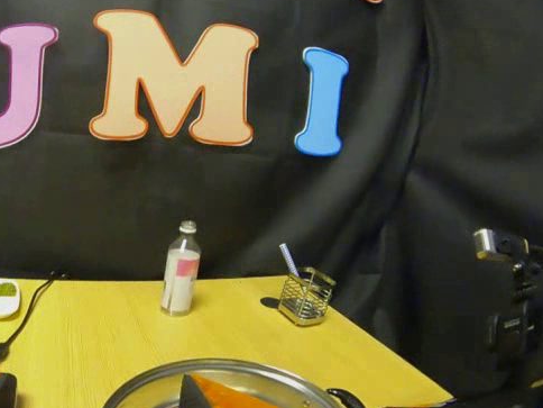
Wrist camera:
- the surface at (46, 204) range from camera: 23 inches.
- the surface at (95, 327) range from camera: 19 inches.
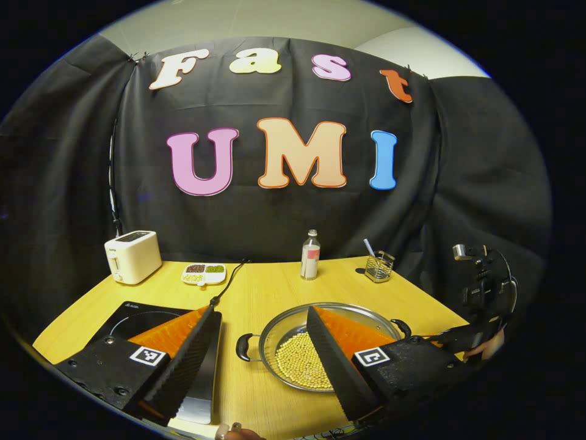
- the surface at (408, 311) range from camera: 16 inches.
- the surface at (243, 114) range from camera: 24 inches.
